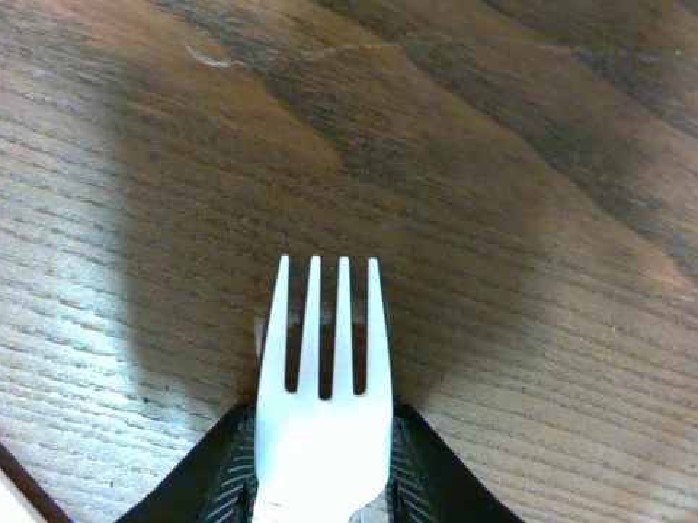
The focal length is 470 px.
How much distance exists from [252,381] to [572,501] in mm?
81

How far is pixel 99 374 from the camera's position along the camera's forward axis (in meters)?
0.09

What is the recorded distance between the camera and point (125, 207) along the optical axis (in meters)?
0.08

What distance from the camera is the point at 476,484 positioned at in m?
0.07

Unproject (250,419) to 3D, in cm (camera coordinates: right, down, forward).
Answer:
(-1.9, 3.1, 9.1)

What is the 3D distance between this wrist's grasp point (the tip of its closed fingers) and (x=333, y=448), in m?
0.01

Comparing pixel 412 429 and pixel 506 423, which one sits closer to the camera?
pixel 412 429

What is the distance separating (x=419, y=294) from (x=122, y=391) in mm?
61

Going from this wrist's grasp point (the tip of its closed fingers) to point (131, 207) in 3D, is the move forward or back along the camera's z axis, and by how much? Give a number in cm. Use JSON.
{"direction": "back", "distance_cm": 1.7}

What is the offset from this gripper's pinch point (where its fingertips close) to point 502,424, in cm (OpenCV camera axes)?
(4.0, 0.1, 0.8)

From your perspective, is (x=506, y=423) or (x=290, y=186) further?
(x=506, y=423)

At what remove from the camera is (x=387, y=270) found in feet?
0.29

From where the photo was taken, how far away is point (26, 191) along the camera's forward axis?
75 millimetres

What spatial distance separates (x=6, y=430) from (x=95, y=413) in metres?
0.02

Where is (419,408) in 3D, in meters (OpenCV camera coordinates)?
(0.014, 0.031, 0.099)

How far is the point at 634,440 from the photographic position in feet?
0.36

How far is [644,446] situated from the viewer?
10.9 cm

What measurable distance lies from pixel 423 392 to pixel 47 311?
0.07 metres

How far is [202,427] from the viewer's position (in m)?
0.10

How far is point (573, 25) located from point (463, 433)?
0.08m

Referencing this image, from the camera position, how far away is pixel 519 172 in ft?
0.27

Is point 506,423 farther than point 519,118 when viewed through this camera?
Yes

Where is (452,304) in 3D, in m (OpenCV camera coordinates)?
(0.020, 0.008, 0.091)

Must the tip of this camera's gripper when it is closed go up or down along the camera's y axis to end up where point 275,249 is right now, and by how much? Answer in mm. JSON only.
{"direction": "up", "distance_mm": 36}

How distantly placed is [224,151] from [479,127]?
0.139ft
